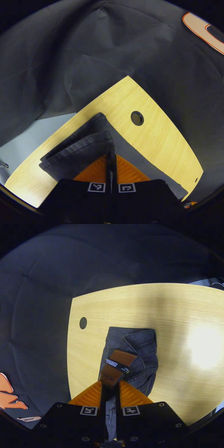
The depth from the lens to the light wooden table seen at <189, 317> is 17.0 cm.
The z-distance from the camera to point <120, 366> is 12.3 cm.
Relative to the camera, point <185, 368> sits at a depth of 17.1 cm.
